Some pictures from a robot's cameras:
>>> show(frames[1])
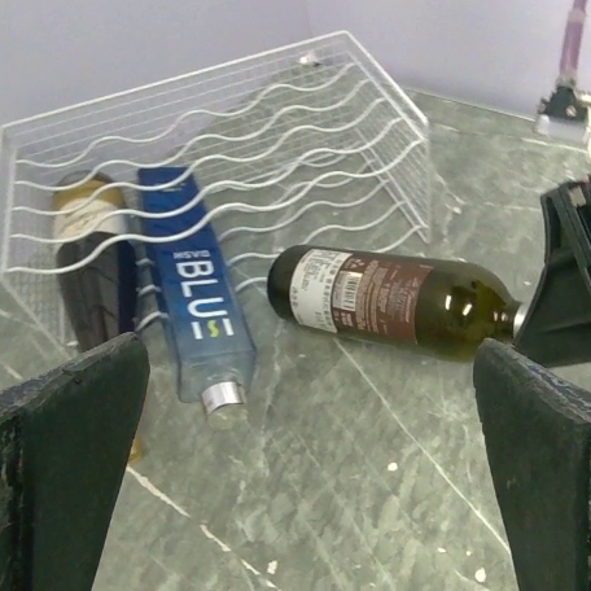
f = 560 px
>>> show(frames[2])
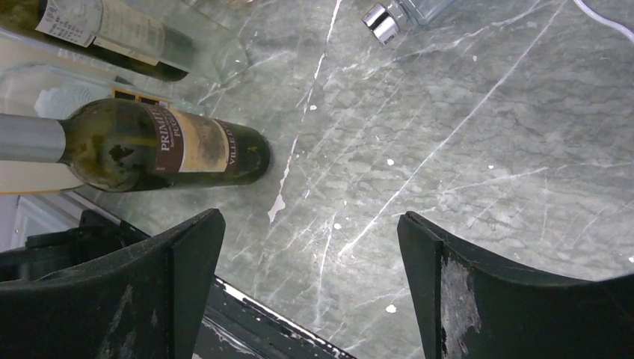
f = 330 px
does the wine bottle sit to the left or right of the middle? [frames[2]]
left
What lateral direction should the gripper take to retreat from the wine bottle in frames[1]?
left
